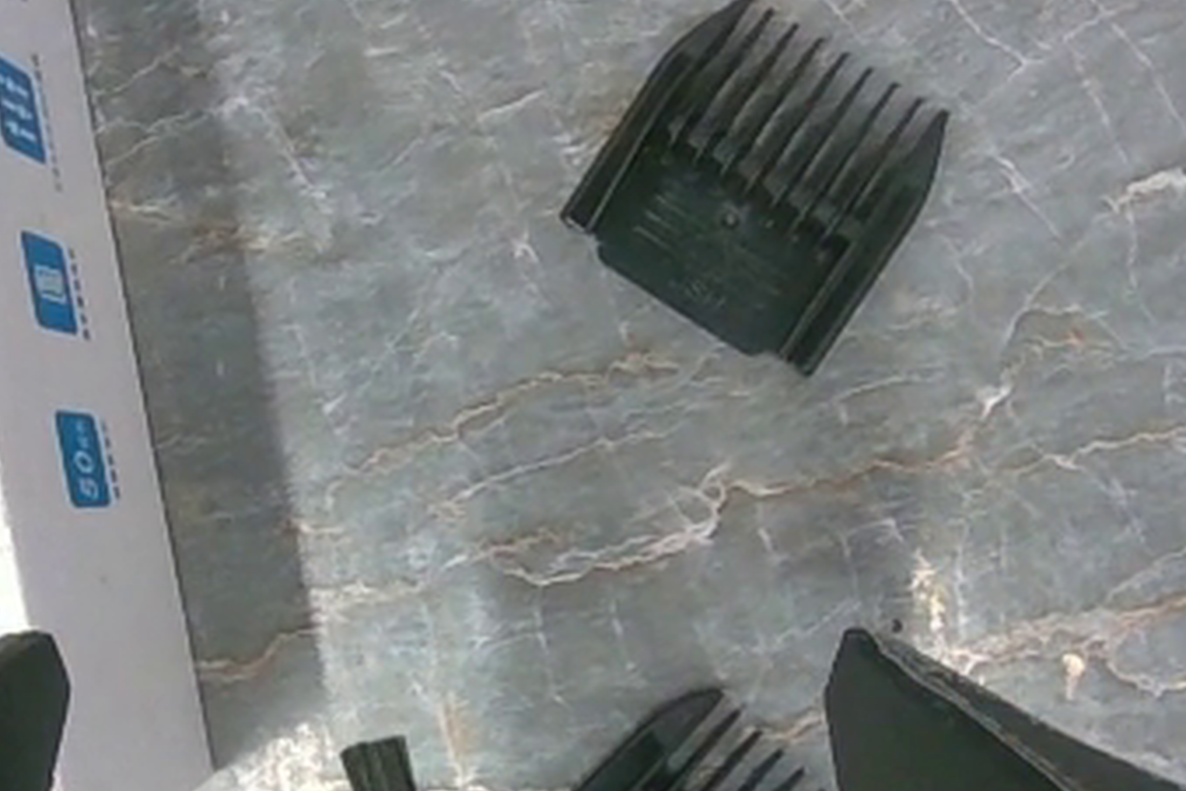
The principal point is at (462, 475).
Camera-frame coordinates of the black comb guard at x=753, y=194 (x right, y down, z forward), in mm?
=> (47, -46, 222)
